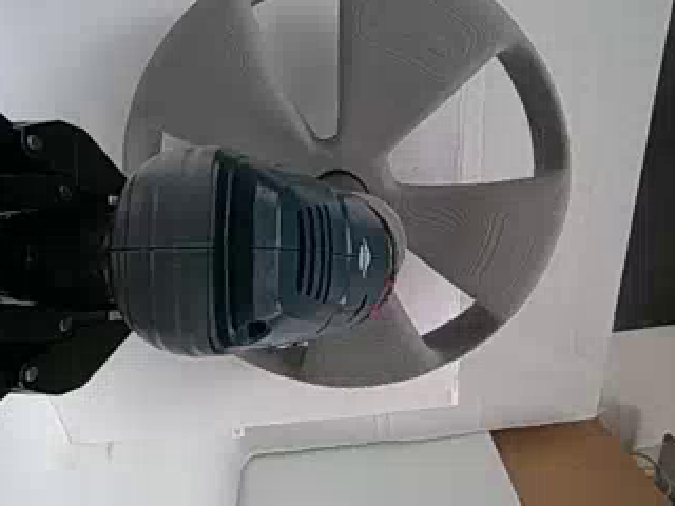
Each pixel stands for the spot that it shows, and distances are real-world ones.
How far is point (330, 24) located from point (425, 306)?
0.25m

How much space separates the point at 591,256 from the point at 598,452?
1.763ft

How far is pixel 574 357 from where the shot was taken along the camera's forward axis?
1.19 metres

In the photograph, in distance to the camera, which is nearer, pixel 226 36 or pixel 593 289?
pixel 226 36

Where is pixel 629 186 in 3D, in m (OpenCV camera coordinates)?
(0.644, -0.146, 1.018)

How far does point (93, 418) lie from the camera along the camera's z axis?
442 mm

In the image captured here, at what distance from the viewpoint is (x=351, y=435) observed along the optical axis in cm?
122.6

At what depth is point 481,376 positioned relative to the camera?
1.18m

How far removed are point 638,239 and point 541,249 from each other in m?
1.05

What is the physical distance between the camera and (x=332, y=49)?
329mm

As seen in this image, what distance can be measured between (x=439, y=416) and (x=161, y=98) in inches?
45.37

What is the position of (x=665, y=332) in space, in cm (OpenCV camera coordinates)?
(90.9, 22.0, 127.9)

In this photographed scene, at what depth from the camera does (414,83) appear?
25.9 centimetres

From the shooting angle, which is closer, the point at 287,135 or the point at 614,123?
the point at 287,135

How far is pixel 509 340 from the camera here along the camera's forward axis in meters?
1.15

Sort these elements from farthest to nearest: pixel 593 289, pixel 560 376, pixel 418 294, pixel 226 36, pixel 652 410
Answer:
pixel 652 410 > pixel 560 376 > pixel 593 289 > pixel 418 294 > pixel 226 36

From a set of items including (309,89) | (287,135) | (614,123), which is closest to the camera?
(287,135)

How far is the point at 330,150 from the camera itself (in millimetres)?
295

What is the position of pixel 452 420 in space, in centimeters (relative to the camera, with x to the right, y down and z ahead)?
(31.0, 45.3, 123.3)

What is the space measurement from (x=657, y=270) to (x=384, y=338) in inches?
45.69

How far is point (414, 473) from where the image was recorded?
117.9 cm

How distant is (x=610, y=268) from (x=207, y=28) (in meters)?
1.12

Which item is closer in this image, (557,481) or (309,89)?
(309,89)
